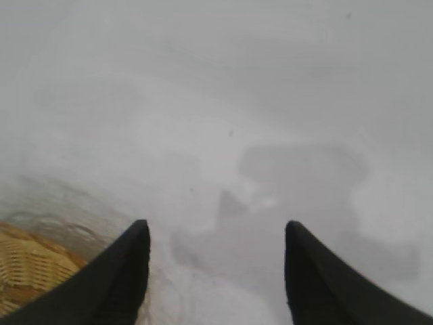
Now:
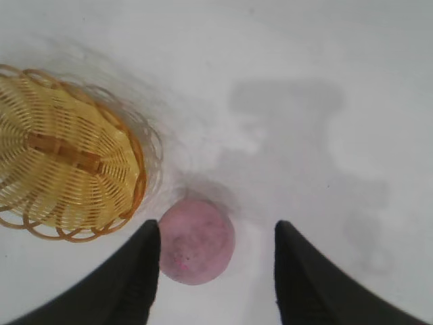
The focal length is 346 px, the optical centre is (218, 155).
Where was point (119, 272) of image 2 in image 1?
on the gripper
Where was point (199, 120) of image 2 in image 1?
[186, 253]
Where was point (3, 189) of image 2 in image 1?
out of view
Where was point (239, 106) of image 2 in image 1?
[229, 234]
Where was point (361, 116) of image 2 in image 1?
[367, 235]
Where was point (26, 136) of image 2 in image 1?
out of view
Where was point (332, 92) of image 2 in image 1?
[329, 210]
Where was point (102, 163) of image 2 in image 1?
hidden
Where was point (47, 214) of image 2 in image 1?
out of view
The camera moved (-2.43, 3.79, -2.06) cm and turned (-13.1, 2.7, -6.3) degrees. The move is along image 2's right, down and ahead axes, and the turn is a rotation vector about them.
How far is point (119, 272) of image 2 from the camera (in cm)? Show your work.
Match in image 1: it moves with the camera, so can't triangulate
Estimated depth ≈ 8.6 cm
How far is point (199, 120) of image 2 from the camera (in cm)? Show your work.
Match in image 1: (186, 253)
Lens distortion: small
With the camera's turn undone = (186, 253) rotated by (13.1, -2.7, 6.3) degrees = (165, 167)
Parallax in y = 167 - 120 = 47 px
Pixels from centre = 167 - 155 = 12 px
Depth = (focal length * move down - pixels from centre * move ahead) / parallax = (346 * 3.79 - 12 * (-2.06)) / 47 = (1311.34 - (-24.72)) / 47 = 1336.06 / 47 = 28.4 cm
